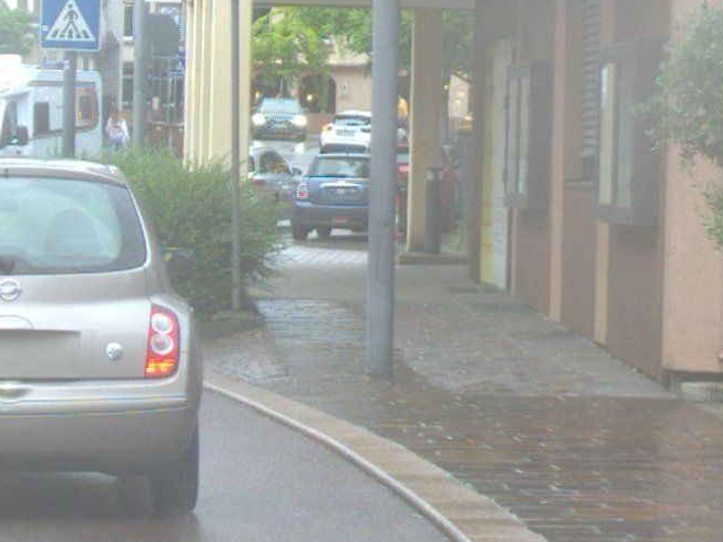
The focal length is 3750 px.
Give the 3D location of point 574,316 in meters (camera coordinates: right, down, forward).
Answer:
(1.72, 0.37, 30.53)

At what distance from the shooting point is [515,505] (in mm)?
15936

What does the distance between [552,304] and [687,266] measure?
25.4 ft

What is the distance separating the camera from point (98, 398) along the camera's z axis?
49.8 ft

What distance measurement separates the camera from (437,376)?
2500 cm

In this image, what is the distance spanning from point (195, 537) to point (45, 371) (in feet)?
2.96

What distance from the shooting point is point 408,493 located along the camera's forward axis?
17.3 metres

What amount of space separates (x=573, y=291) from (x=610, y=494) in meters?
14.1

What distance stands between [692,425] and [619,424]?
0.42 metres

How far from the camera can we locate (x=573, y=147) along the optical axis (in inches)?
1199

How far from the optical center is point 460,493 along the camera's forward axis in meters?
16.8

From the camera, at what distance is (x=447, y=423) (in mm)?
21416

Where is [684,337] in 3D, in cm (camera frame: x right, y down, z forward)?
(209, 43, 2445)

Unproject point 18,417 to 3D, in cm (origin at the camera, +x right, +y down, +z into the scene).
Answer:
(-138, 59, 1509)

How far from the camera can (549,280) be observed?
32.7 metres

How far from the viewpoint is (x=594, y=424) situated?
70.8 ft
